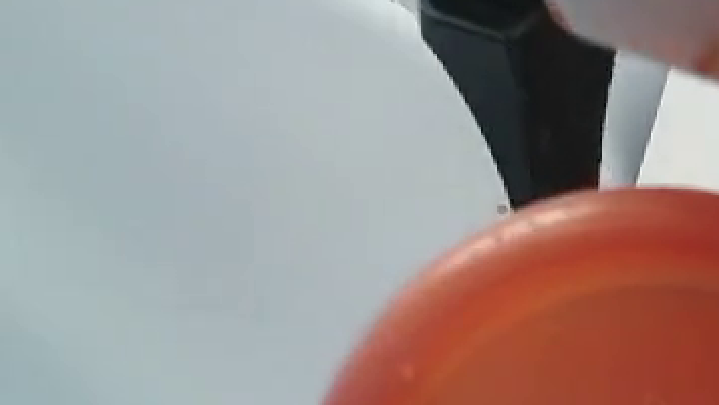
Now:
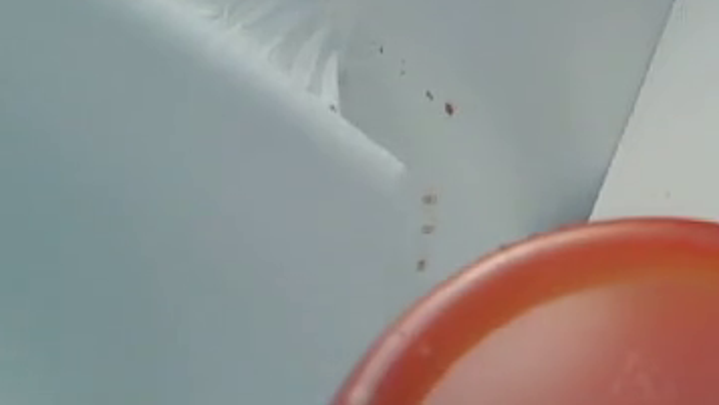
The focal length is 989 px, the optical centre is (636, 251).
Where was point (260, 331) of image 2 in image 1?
[350, 232]
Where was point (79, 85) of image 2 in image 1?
[140, 4]
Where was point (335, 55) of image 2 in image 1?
out of view
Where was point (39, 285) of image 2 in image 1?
[134, 205]
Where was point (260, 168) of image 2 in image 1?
[327, 70]
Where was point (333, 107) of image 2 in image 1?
out of view
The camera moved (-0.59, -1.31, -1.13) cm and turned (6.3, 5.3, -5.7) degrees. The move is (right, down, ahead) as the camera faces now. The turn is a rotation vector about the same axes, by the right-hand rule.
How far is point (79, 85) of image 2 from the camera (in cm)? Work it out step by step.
In image 1: (140, 4)
Lens distortion: too large to triangulate
Depth by eye ≈ 51.9 cm
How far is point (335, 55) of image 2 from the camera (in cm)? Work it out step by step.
In image 1: out of view, so can't triangulate
Depth by eye ≈ 61.6 cm
